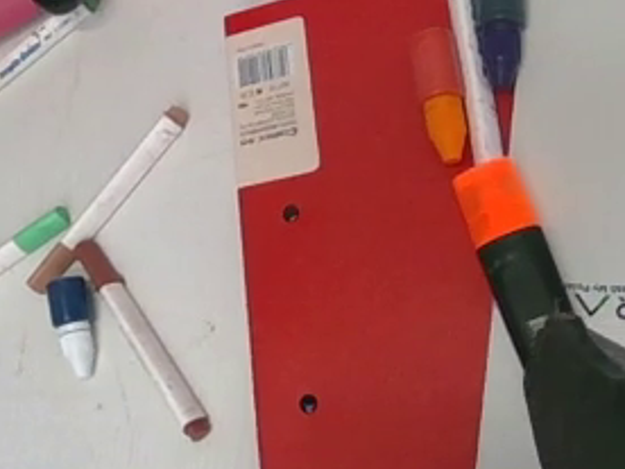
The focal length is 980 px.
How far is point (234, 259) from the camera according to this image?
47.4 centimetres

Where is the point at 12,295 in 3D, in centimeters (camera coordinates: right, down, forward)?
(-16.3, 3.3, 52.1)

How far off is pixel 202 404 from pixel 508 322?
154mm

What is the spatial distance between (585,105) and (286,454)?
19.3 cm

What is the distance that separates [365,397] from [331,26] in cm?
17.4

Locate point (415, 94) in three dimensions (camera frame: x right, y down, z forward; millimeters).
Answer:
(45, -63, 439)

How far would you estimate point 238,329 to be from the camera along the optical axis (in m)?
0.46

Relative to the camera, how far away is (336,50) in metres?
0.46

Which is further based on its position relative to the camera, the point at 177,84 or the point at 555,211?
the point at 177,84

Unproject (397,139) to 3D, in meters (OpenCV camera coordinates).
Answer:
(0.037, -0.042, 0.437)

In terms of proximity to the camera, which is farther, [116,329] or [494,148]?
[116,329]

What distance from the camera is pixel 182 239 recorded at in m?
0.49

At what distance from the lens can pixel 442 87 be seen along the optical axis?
0.42m

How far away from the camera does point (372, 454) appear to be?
409mm

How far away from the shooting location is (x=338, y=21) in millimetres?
462

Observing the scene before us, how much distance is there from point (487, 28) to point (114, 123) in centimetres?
21.0

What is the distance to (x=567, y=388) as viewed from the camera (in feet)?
0.44

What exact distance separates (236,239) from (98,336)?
0.09 metres

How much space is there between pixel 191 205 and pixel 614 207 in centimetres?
20.5

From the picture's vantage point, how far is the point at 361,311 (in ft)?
1.39
